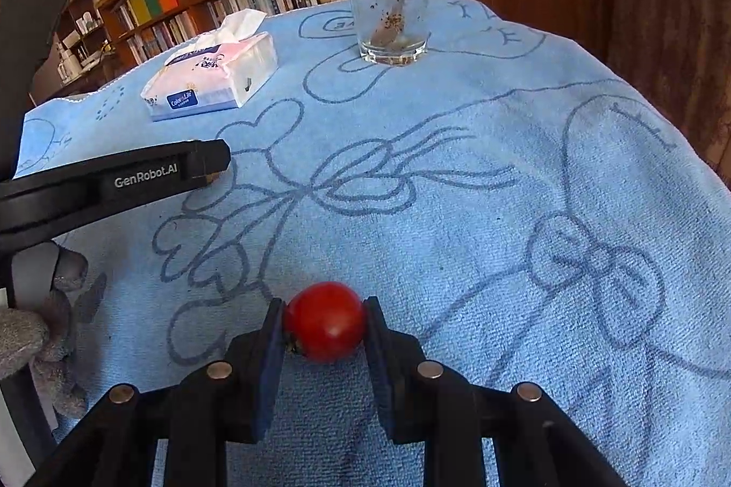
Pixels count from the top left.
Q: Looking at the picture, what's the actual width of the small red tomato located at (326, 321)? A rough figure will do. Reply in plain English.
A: Side to side, the width of the small red tomato located at (326, 321) is about 27 mm.
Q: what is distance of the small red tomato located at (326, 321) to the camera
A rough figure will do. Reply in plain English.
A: From the look of it, the small red tomato located at (326, 321) is 104 mm from the camera.
